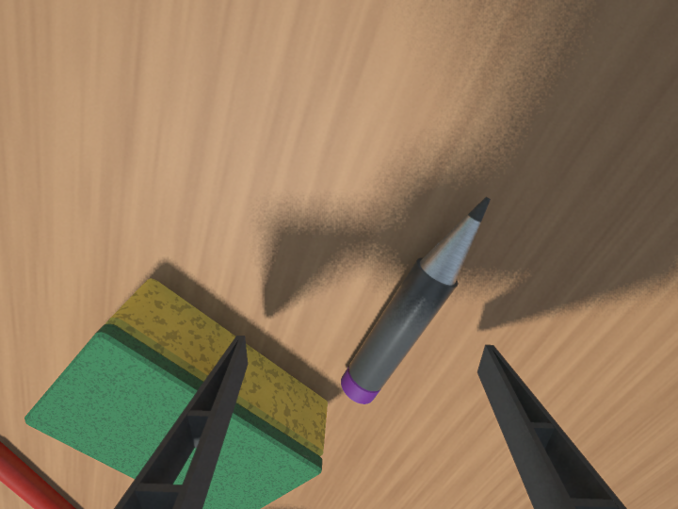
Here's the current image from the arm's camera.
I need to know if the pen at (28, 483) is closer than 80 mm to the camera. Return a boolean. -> False
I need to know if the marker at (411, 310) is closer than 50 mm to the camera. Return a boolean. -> False
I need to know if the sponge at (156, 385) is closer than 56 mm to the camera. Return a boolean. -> False
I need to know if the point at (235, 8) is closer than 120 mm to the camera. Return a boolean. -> True
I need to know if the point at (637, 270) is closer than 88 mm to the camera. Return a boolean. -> False
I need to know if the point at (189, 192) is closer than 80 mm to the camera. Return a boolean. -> False
